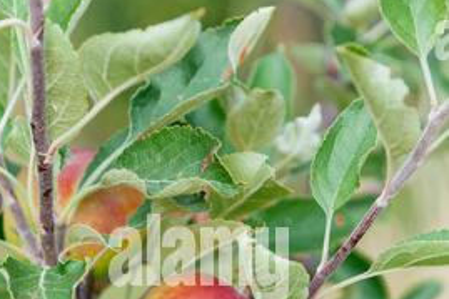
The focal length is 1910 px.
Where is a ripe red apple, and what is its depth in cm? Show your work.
Location: (89, 207)
Opposite edges: (22, 171), (122, 226)
Size in pixels = sqrt((122 - 22)^2 + (226 - 171)^2) = 114 px
Real size ≈ 6.7 cm
Depth = focal length * real size / size in pixels = 1910 * 6.7 / 114 = 112.3 cm
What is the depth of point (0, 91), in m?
1.161
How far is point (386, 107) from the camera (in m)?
0.993
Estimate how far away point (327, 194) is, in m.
1.081
